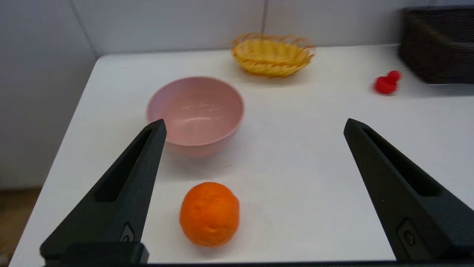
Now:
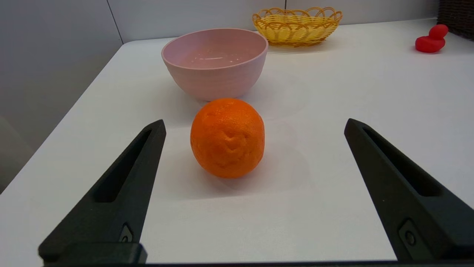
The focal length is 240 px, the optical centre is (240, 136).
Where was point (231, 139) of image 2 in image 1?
[213, 230]
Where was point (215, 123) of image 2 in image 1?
[201, 217]
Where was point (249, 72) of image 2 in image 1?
[227, 140]
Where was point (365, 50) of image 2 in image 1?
[332, 86]
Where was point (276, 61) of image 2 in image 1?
[252, 97]
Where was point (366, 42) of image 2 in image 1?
[334, 74]
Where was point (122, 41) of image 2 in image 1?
[95, 55]
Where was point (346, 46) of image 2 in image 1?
[316, 80]
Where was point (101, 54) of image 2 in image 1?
[73, 66]
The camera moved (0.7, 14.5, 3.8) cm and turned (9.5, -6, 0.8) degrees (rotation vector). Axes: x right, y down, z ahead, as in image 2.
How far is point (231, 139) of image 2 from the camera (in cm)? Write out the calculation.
Match in image 1: (213, 230)
Lens distortion: small
With the camera's turn undone = (213, 230) rotated by (-9.5, 6, -0.8) degrees = (239, 279)
Shift in y = 279 − 139 = 140 px
Pixels from centre = 279 − 136 = 143 px
Depth = (focal length × move down − pixels from centre × move ahead) / shift = (240 × 14.5 − 143 × 3.8) / 140 = (3480 − 543.4) / 140 = 2936.6 / 140 = 21.0 cm
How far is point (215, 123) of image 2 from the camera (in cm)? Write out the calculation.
Match in image 1: (201, 217)
Lens distortion: small
With the camera's turn undone = (201, 217) rotated by (-9.5, 6, -0.8) degrees = (226, 264)
Shift in y = 264 − 123 = 141 px
Pixels from centre = 264 − 136 = 128 px
Depth = (focal length × move down − pixels from centre × move ahead) / shift = (240 × 14.5 − 128 × 3.8) / 141 = (3480 − 486.4) / 141 = 2993.6 / 141 = 21.2 cm
